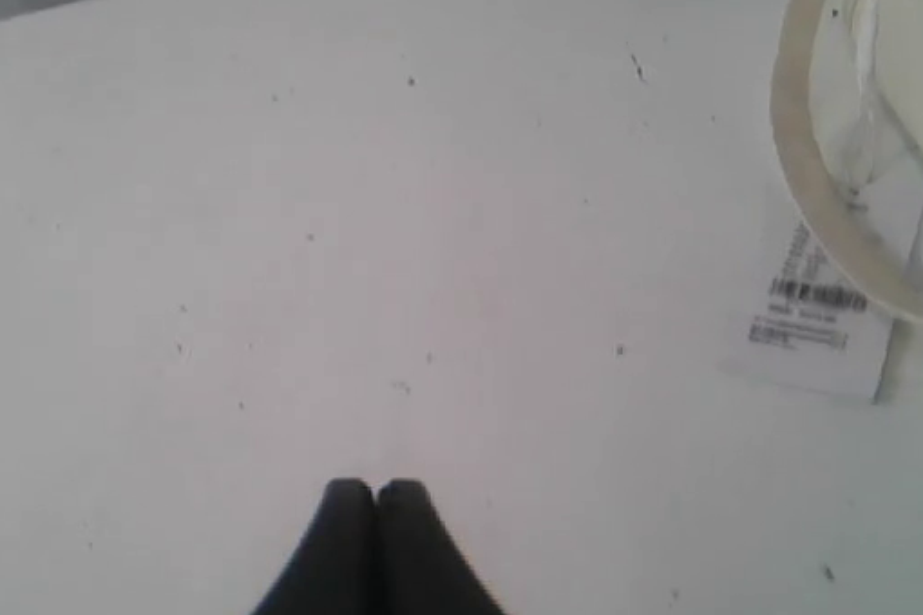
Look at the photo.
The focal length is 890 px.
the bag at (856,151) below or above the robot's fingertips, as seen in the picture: Above
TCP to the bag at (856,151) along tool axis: 21.0 cm
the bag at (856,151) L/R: Right
